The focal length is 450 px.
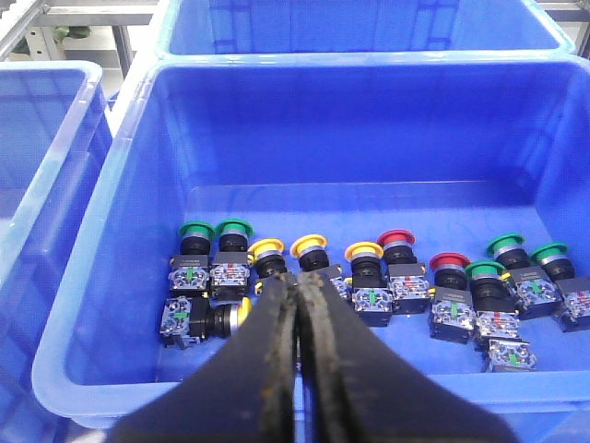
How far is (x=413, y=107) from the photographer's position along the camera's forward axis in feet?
1.536

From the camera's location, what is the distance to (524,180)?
0.534 metres

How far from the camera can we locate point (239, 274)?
1.377 feet

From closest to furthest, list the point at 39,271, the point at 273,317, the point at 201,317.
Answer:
the point at 273,317, the point at 39,271, the point at 201,317

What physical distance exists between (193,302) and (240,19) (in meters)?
0.489

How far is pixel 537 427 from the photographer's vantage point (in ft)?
0.881

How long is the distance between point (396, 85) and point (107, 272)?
0.313m

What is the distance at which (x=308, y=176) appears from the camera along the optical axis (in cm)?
53.4

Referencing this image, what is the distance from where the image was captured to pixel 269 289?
11.1 centimetres

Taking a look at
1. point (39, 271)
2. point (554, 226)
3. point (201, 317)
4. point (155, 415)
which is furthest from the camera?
point (554, 226)

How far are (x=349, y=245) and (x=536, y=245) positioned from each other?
7.68 inches

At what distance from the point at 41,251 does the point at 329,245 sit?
27.4 centimetres

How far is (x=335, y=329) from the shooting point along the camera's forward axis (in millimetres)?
86

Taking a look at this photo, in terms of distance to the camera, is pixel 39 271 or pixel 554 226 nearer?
pixel 39 271

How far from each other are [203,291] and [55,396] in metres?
0.195

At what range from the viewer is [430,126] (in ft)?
1.599

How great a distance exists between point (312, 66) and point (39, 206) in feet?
0.855

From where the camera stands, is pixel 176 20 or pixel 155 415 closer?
pixel 155 415

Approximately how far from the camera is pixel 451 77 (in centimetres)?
44.3

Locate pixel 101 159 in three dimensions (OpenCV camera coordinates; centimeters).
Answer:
(-16.8, -3.6, 39.3)

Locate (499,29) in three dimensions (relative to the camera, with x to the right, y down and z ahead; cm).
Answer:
(25.9, -21.9, 58.2)

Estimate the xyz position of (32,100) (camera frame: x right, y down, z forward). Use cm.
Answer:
(-25.7, -9.9, 44.6)

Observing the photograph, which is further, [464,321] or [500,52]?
[500,52]
